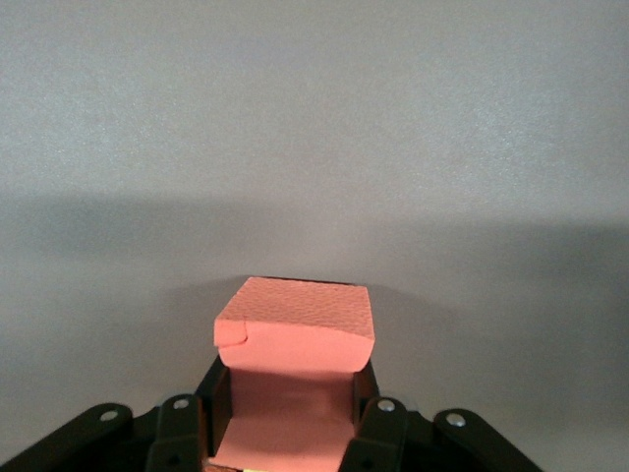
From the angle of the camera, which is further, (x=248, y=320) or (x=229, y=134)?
(x=229, y=134)

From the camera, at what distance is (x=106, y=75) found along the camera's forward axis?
188 millimetres

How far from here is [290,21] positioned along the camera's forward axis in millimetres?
183

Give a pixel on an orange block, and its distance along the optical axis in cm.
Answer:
(296,329), 13.8 cm

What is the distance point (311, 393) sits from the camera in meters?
0.142

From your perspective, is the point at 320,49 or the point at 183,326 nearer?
the point at 320,49

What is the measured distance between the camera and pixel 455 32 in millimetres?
183

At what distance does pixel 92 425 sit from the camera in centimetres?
10.3

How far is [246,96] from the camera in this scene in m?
0.189

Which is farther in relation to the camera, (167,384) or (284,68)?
(167,384)

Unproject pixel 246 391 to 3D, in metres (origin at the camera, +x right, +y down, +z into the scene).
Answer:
(-0.027, 0.057, 0.143)

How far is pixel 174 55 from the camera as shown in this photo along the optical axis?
0.186 metres

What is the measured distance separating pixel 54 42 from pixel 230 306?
159 mm

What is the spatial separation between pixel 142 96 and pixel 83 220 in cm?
7.1

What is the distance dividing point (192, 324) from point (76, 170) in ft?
0.326

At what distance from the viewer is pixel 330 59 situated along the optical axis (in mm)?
186

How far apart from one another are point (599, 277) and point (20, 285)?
12.21 inches

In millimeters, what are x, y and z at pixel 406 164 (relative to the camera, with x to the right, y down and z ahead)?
(45, -38, 193)
